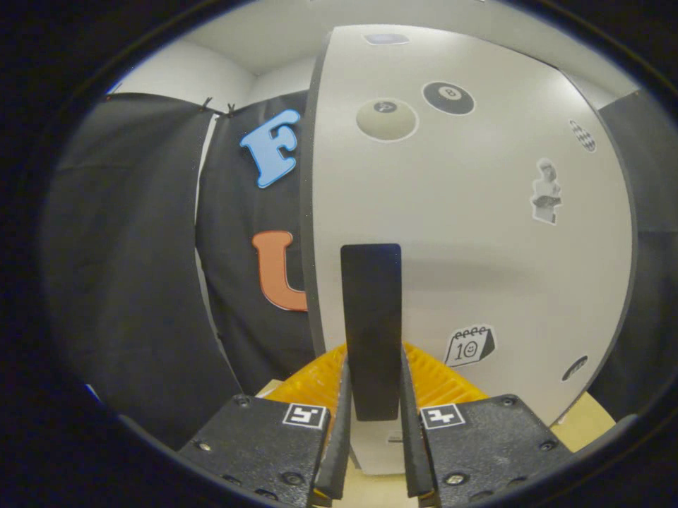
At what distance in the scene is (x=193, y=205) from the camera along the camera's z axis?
97.7 centimetres

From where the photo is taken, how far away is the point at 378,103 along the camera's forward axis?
0.148m

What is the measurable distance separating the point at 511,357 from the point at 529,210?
15.4cm

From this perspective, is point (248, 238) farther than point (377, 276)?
Yes

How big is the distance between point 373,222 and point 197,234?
3.792ft

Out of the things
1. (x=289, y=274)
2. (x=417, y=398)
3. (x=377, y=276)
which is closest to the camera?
(x=417, y=398)

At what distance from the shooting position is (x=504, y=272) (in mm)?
145

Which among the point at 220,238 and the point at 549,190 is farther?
the point at 220,238

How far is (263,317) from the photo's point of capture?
1.002 meters

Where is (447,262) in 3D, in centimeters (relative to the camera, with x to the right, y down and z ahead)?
(7.6, 0.6, 15.1)

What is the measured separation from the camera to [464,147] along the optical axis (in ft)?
0.466

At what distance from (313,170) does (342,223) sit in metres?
0.051

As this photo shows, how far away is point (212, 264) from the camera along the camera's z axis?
1.044 metres

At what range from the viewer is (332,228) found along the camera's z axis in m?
0.156

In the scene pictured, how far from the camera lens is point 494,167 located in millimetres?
139

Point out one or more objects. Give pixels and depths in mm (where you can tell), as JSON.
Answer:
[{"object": "long dark vertical handle", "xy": [371, 325], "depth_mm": 129}, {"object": "wooden floor strip", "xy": [585, 430]}, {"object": "white shoe cabinet door", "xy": [479, 233], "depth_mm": 146}]

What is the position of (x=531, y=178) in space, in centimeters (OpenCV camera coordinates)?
(15.6, -7.6, 13.3)

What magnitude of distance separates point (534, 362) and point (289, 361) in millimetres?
998
